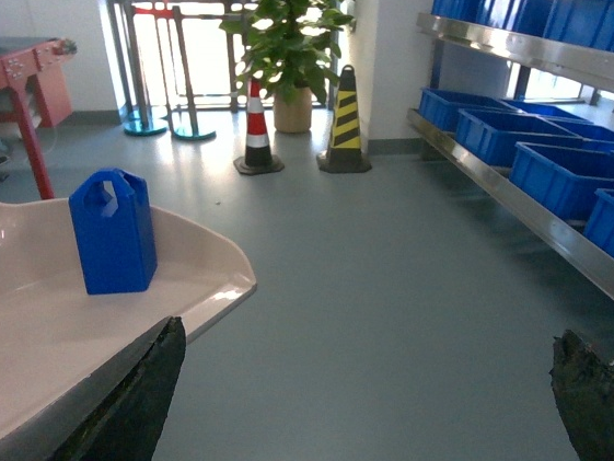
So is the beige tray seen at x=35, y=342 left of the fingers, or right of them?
Left.
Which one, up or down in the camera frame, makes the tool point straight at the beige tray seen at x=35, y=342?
Down.
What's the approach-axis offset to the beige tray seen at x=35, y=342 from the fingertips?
About 0.123 meters.
